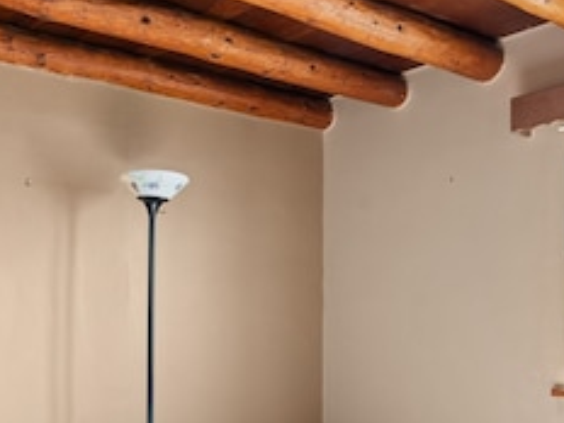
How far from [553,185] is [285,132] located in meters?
1.70

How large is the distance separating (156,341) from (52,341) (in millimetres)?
578

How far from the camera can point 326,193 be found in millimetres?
4729

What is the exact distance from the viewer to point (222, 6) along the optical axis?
3.43 m

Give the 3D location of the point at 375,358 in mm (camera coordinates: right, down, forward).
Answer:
(544, 863, 4293)

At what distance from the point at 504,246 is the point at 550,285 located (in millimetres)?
317

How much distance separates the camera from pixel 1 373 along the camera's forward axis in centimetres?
343

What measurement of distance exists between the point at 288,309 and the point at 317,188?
789mm

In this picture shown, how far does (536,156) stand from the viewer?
3.60 meters

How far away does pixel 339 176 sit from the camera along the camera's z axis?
466 centimetres

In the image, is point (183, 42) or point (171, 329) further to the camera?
point (171, 329)

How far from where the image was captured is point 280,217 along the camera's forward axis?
14.9 ft

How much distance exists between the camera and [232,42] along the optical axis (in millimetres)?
3559

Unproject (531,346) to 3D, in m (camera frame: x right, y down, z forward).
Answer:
(1.18, 0.65, 3.50)

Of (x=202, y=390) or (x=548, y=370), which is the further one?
(x=202, y=390)

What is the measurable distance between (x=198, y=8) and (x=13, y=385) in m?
1.92

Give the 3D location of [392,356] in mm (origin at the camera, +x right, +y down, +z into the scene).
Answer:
(627, 828, 4186)

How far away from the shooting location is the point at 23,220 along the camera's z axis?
3581mm

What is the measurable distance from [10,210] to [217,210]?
1167 millimetres

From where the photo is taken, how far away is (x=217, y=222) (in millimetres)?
4281
